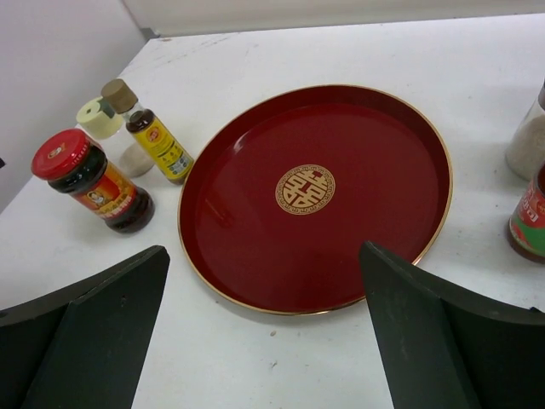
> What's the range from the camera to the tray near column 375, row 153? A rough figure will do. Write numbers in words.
Three hundred eighty-six millimetres.
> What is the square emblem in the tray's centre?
The emblem is round, not square.
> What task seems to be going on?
The gripper seems to be about to move condiment containers around or onto a round tray.
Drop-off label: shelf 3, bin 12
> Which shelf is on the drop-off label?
Shelf 3
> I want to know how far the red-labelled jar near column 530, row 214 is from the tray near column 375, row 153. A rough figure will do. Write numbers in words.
One hundred seventy millimetres.
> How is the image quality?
Fairly clear and evenly lit, slightly soft.
